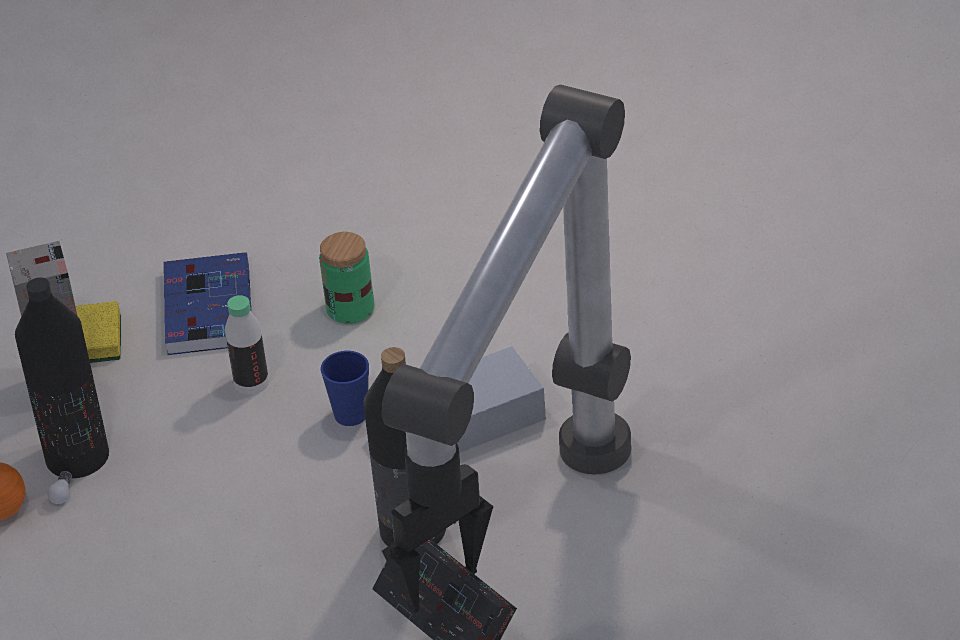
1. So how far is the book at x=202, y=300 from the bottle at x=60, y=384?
0.39 m
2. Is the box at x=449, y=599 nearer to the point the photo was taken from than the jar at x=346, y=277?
yes
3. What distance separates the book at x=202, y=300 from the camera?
3.82 m
